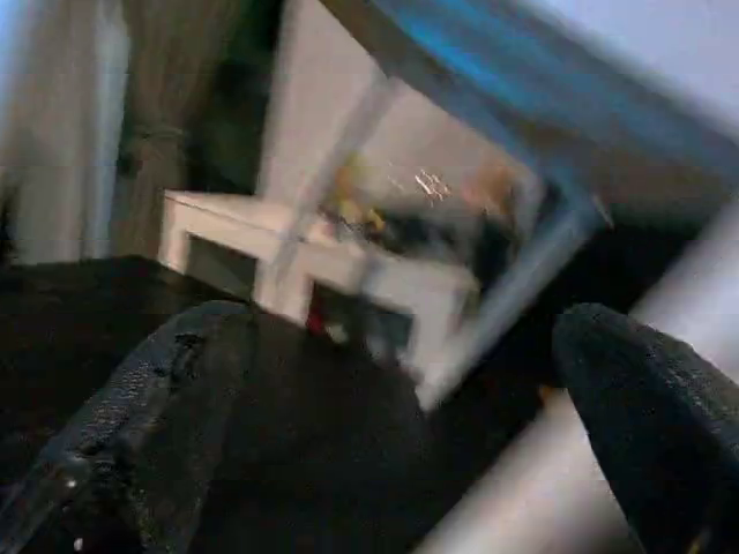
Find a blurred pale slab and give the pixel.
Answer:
[520, 104]

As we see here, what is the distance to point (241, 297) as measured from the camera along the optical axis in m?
0.955

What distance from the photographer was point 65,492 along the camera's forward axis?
0.174 feet

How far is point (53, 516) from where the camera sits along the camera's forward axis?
52 mm
